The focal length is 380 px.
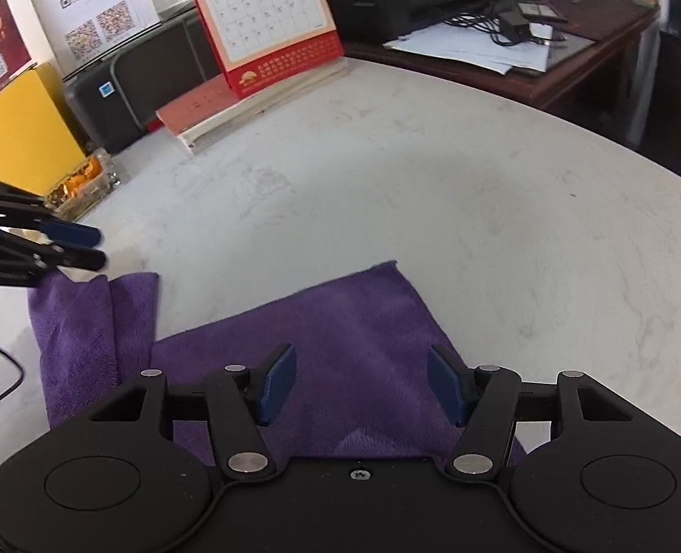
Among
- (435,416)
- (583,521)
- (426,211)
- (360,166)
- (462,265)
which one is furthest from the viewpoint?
(360,166)

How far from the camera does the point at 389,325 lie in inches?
9.11

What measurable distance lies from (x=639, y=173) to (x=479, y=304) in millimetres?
217

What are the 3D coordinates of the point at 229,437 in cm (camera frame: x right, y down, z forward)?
(-2.1, 3.1, 6.6)

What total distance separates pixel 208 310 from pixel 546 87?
1.754 ft

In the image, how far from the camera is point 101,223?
41.5 cm

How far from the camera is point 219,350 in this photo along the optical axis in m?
0.25

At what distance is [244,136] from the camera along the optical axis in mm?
451

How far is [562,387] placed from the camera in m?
0.08

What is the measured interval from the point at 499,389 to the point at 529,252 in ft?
0.62

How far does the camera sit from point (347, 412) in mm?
202

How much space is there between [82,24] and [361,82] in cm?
52.5

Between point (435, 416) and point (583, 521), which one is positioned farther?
point (435, 416)

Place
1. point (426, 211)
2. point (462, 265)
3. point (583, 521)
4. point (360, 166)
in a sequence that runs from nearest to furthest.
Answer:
point (583, 521) < point (462, 265) < point (426, 211) < point (360, 166)

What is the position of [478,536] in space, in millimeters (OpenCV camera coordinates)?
(18, 36, 41)

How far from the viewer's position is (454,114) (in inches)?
14.69

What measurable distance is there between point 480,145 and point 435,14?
51.4 centimetres

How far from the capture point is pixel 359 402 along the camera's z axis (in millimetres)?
205

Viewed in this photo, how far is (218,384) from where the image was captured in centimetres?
8.8

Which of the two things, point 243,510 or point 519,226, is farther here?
point 519,226

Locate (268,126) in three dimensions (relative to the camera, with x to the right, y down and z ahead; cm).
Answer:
(-9.2, -18.8, 45.2)

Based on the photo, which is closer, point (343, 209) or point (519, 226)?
point (519, 226)

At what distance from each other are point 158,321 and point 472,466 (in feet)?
0.92
